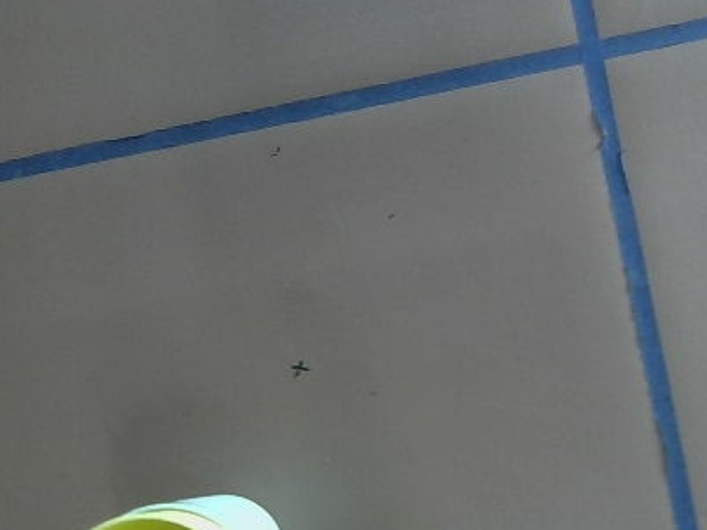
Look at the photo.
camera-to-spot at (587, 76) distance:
15 in
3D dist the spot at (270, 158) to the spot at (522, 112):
5 in
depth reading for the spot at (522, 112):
15 in
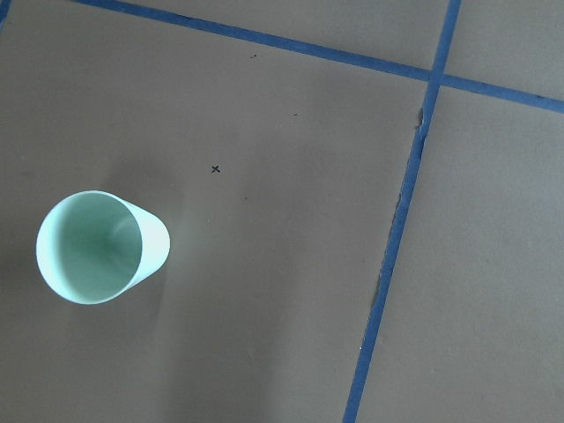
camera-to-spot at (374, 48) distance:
14 in
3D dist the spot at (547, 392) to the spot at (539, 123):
9 in
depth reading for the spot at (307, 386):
14 in
